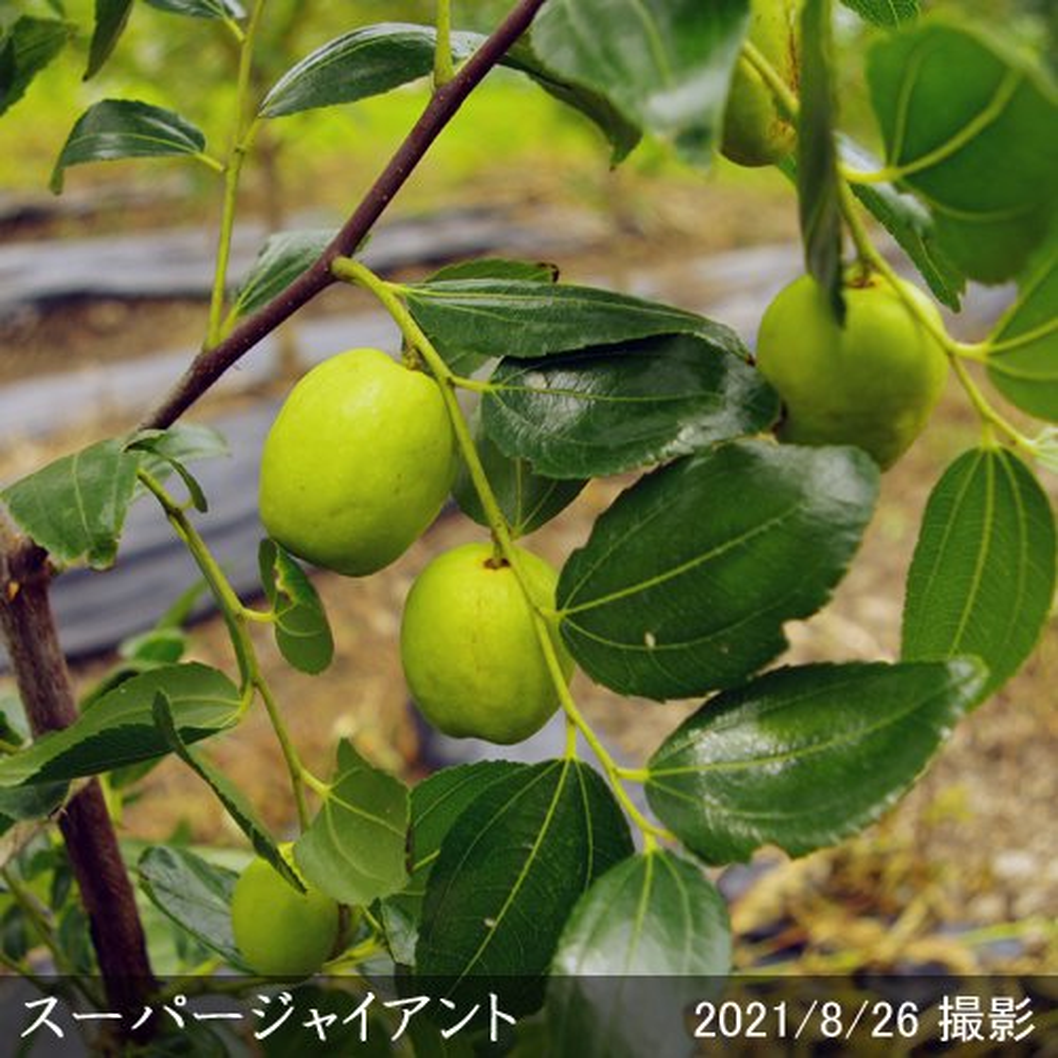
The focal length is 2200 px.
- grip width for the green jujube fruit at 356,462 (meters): 0.035
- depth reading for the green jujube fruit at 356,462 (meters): 0.413
